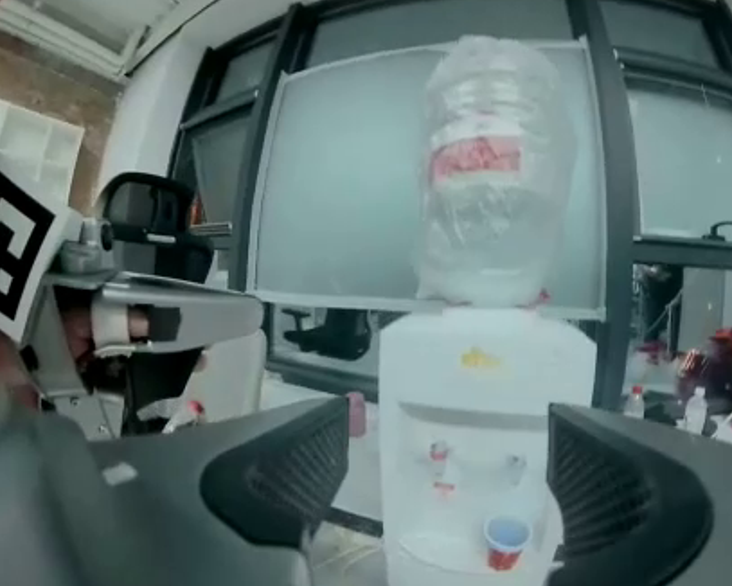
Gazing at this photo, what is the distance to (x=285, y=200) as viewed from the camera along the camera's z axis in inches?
53.05

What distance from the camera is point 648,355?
0.777 metres

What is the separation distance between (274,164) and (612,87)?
1.608 meters

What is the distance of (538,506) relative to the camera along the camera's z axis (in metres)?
0.317

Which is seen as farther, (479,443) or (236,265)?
(236,265)

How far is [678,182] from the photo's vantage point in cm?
53.8

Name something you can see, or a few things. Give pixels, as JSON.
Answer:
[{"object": "cup", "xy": [506, 541]}, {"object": "water dispenser", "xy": [479, 360]}]

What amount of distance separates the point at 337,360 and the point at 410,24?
6.095 feet

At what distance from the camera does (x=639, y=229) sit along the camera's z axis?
60.6cm

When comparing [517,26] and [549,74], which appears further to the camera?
[517,26]

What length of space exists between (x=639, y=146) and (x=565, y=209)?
87.9cm

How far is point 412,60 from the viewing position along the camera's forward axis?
1.019 metres

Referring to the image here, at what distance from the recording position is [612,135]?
0.604 metres

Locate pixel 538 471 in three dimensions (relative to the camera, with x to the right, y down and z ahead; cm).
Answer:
(24.3, 28.6, 32.1)

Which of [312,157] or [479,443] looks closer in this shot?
[479,443]

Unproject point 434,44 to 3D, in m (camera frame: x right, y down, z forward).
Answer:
(0.255, -1.230, 1.003)

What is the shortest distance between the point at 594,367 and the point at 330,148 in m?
1.329

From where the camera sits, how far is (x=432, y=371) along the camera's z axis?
13.86 inches
